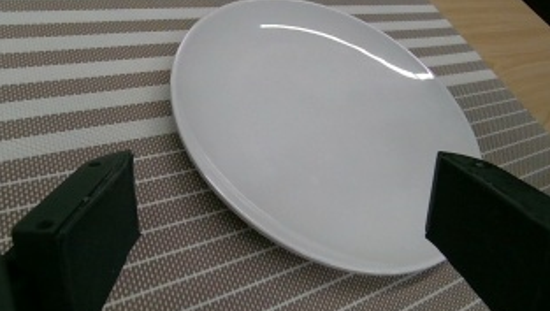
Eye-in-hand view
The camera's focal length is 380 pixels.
Operator: Distance of the plate at (317, 122) from the lens?
A: 24.3 centimetres
B: 52.0 centimetres
Robot: A
Operator: Estimate how far from the lens the spot at (72, 64) is.
A: 98.1 centimetres
B: 20.4 centimetres
C: 58.1 centimetres
D: 34.4 centimetres
Robot: B
Operator: is the spot at (180, 248) more distant from the lens than the spot at (162, 132)
A: Yes
B: No
Robot: B
Operator: Work out how far the spot at (398, 108) is from the camera's viewpoint.
A: 48.7 centimetres
B: 27.6 centimetres
C: 8.8 centimetres
D: 15.6 centimetres
Robot: B
Operator: Estimate depth: the spot at (308, 27).
A: 13.5 centimetres
B: 3.1 centimetres
C: 28.0 centimetres
D: 6.5 centimetres
Robot: C
Operator: How much distance separates the camera from the spot at (2, 48)?
A: 6.3 centimetres
B: 19.3 centimetres
C: 33.8 centimetres
D: 11.0 centimetres
Robot: B
Operator: What's the depth of the spot at (122, 39) in this frame?
A: 11.3 centimetres
B: 22.6 centimetres
C: 16.0 centimetres
D: 31.9 centimetres
Robot: B
Operator: What is the distance between the spot at (122, 39) and the plate at (317, 122), measured point to point?
A: 23.5 centimetres
B: 13.1 centimetres
Robot: B
